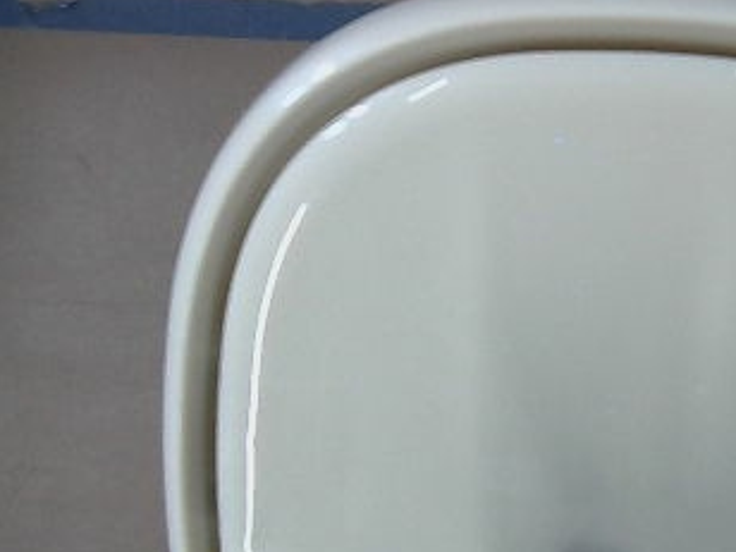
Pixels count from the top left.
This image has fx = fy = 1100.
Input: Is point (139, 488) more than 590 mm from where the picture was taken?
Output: No.
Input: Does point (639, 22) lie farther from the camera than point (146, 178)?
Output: No.
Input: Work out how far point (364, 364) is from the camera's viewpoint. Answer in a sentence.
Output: As far as I can tell, point (364, 364) is 154 mm from the camera.
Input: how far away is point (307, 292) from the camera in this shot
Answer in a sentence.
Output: The image puts point (307, 292) at a depth of 152 mm.
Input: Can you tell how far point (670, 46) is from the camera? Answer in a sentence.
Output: From the lens, point (670, 46) is about 143 mm away.
